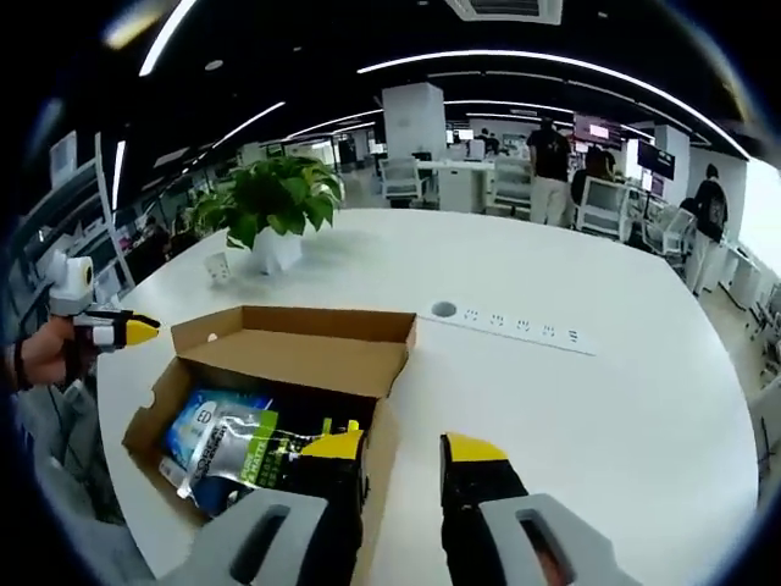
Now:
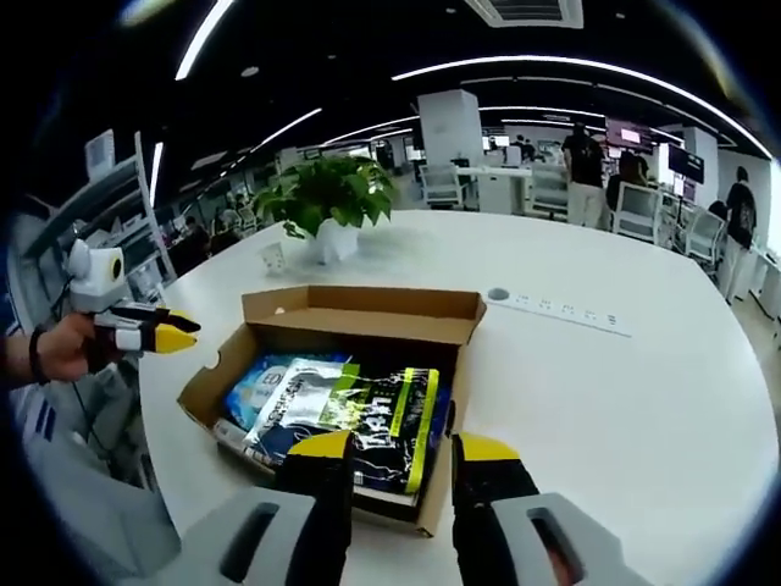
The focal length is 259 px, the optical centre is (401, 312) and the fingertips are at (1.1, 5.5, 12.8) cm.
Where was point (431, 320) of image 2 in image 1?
[362, 345]
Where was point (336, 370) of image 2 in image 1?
[256, 417]
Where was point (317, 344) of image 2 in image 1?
[245, 380]
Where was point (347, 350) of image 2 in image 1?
[268, 393]
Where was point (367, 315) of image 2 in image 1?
[298, 342]
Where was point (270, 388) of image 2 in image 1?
[202, 429]
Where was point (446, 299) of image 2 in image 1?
[379, 322]
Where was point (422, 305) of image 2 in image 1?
[355, 328]
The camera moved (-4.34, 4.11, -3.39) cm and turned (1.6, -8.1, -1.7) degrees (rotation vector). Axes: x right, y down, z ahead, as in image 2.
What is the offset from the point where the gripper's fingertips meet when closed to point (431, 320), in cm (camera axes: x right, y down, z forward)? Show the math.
In image 1: (362, 345)
Lens distortion: small
Corrected for the turn = (362, 345) rotated by (-1.6, 8.1, 1.7) degrees = (398, 351)
Disparity in x = 398 - 431 = -33 px
Pixels from centre = 398 - 401 = -3 px
Depth = (focal length * move right - pixels from centre * move ahead) / disparity = (259 * (-4.34) - (-3) * (-3.39)) / (-33) = (-1124.06 - 10.17) / (-33) = -1134.23 / (-33) = 34.4 cm
Right of the camera = (x - centre x) * depth / focal length = (431 - 401) * 34.4 / 259 = 4.0 cm
Down from the camera = (y - centre y) * depth / focal length = (320 - 312) * 34.4 / 259 = 1.1 cm
From the fingertips = (right, down, depth) - fingertips = (4.0, 1.1, 34.4) - (1.1, 5.5, 12.8) = (2.9, -4.4, 21.6) cm
Between the fingers? no
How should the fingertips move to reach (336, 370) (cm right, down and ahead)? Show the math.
In image 1: (256, 417)
Lens distortion: too large to triangulate
Depth by eye: about 24.7 cm
Right of the camera: about -6.5 cm
Down from the camera: about 5.7 cm
From the fingertips = (right, down, depth) - fingertips = (-6.5, 5.7, 24.7) - (1.1, 5.5, 12.8) = (-7.6, 0.2, 11.9) cm
Between the fingers? no
